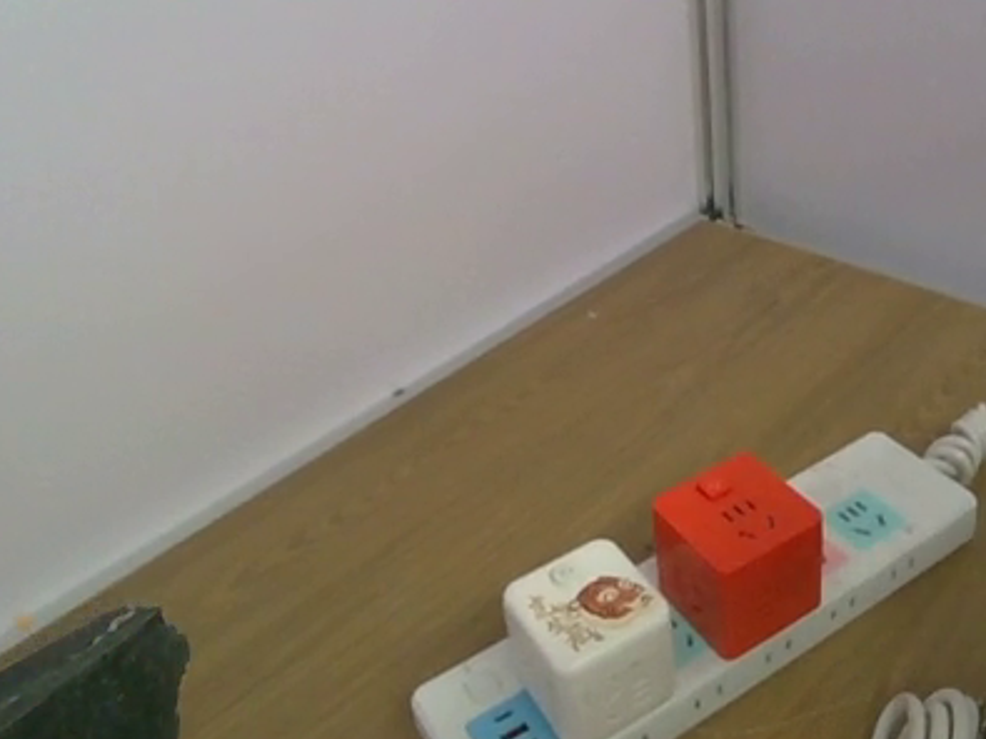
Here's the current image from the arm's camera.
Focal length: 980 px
The span of the white cube at (590, 625) from edge to edge is 7.1 cm.
The camera depth at the white cube at (590, 625) is 40.0 cm.
From the red cube at (740, 540) to the white cube at (590, 625) it is 7.9 cm.
